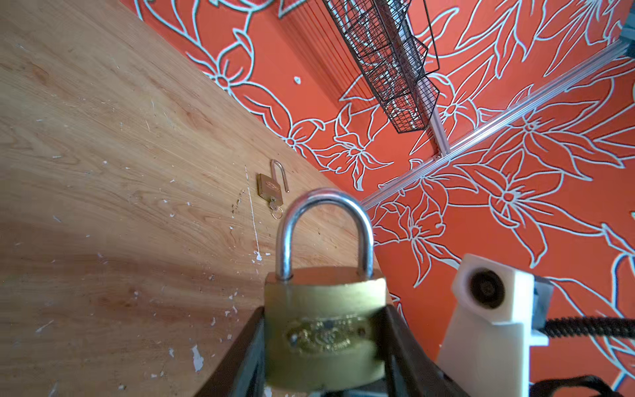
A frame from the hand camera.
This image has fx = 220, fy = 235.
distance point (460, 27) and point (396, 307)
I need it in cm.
78.9

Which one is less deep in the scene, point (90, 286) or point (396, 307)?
point (90, 286)

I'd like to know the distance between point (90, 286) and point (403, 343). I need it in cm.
23.5

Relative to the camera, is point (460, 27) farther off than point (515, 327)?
Yep.

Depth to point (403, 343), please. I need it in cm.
7.3

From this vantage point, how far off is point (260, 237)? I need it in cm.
36.1

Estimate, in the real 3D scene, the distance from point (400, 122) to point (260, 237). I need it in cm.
54.9

